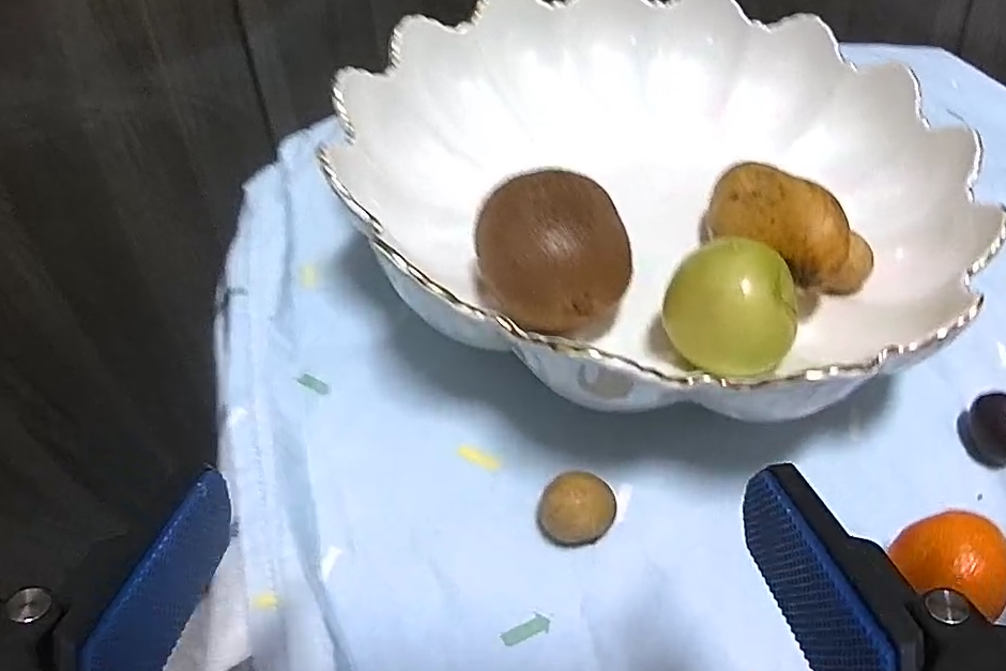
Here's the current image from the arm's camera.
**Camera's view: is leftward or rightward the way to push the brown kiwi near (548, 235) so it ends up touching the green fruit near (733, 288)?**
rightward

**Would the brown kiwi overhang the gripper less than the small round tan fruit near (578, 505) does?**
no

**To fill a windowsill from end to end, which would you need a greater number of, the small round tan fruit near (578, 505) or the brown kiwi?**
the small round tan fruit

**In image coordinates where x increases rightward, what sign, negative or positive, does the horizontal displacement from the small round tan fruit near (578, 505) to the green fruit near (733, 288) have?**
positive

